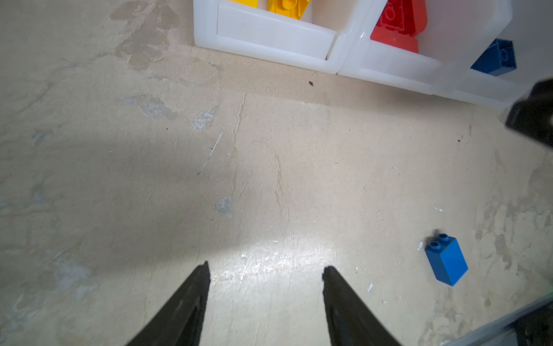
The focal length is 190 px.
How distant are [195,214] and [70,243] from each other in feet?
0.265

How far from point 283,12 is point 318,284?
23.3 cm

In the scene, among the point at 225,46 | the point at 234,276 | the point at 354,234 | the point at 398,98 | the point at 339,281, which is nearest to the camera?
the point at 339,281

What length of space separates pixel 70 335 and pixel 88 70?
17.0cm

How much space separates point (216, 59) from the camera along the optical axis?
16.7cm

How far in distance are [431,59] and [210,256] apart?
25.2cm

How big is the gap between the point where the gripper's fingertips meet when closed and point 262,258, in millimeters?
74

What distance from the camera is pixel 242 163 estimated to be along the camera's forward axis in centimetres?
16.7

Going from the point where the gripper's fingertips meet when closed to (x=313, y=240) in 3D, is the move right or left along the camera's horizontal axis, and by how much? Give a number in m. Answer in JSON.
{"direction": "right", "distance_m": 0.041}

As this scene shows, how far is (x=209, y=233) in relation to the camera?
156mm

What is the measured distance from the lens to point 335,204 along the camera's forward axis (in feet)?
0.623

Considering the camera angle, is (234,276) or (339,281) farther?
(234,276)

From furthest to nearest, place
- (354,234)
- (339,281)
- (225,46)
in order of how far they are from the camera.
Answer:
1. (354,234)
2. (225,46)
3. (339,281)

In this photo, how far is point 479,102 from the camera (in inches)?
8.39

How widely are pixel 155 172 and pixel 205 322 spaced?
0.115 meters

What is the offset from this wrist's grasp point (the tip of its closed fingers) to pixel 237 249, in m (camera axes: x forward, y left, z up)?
(0.065, 0.027, -0.013)

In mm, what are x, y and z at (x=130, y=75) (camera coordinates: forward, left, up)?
(148, 106, 67)

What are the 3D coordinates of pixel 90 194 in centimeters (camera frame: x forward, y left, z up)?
(13.6, 12.6, -1.7)

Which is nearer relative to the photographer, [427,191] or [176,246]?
[176,246]

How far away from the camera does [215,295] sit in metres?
0.153

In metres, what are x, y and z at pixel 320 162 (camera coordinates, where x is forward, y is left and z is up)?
(0.188, -0.050, 0.006)

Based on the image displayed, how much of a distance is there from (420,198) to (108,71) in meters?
0.320

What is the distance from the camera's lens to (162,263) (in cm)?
14.5

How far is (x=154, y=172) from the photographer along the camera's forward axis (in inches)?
5.83

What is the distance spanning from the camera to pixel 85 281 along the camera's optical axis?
13.1cm

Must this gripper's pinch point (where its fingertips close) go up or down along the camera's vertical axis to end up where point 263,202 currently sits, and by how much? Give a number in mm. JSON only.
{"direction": "up", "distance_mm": 23}

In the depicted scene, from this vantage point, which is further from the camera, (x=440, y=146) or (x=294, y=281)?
(x=440, y=146)
